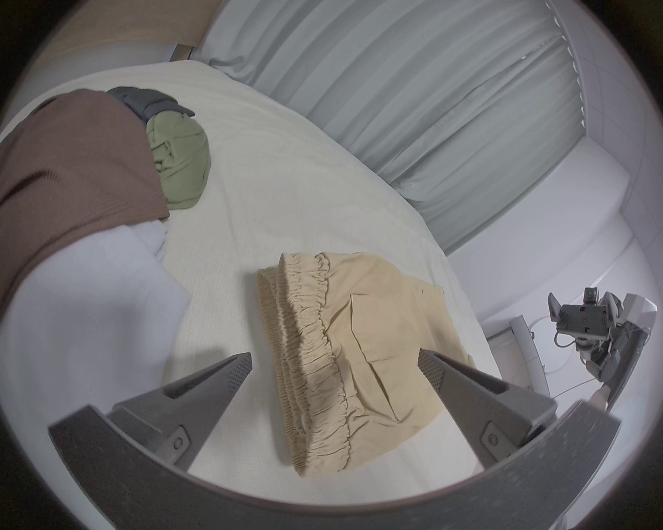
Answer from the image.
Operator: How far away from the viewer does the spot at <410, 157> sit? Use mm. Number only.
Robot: 1059
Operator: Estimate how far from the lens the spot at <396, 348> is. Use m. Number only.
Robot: 0.186
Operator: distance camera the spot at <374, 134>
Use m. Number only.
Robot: 0.967
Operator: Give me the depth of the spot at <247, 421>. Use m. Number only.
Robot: 0.087
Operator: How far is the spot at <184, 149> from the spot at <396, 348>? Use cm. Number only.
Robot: 31.3
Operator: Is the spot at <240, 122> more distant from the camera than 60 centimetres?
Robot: No
